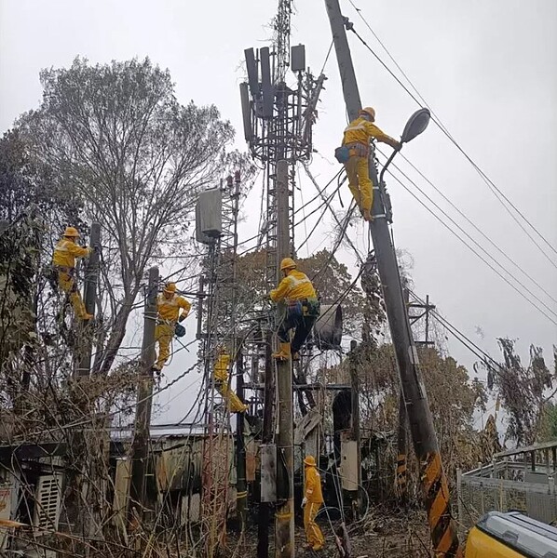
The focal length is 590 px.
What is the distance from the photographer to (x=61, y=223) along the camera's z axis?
16250 millimetres

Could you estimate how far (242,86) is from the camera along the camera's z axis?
12.8m

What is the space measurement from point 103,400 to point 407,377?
12.2 feet

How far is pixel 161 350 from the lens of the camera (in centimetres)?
1212

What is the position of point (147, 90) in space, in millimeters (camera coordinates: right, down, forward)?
(-4077, -5876, 18391)

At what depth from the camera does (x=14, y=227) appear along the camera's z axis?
6508mm

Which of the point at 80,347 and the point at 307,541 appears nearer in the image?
the point at 80,347

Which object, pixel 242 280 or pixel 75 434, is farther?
pixel 242 280

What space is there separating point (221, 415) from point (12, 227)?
234 inches

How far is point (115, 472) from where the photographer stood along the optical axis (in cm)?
1112

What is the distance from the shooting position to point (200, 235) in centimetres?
1322

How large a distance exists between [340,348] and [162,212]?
8385 millimetres

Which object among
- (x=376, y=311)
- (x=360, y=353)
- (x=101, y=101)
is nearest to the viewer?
(x=376, y=311)

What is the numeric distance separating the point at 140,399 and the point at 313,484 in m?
5.09

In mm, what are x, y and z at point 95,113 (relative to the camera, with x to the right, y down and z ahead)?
(-5610, -5068, 18094)

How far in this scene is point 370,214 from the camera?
24.3 feet

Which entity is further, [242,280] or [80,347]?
[242,280]

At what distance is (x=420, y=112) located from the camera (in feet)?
22.6

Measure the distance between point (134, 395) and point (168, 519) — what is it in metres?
3.12

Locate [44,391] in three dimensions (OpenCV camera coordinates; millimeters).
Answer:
(-2420, 1159, 6098)

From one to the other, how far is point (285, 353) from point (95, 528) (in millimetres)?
4141

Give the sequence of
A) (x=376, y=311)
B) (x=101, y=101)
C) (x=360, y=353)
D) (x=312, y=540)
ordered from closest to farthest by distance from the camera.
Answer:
(x=376, y=311), (x=312, y=540), (x=360, y=353), (x=101, y=101)

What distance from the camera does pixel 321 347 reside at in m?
13.5
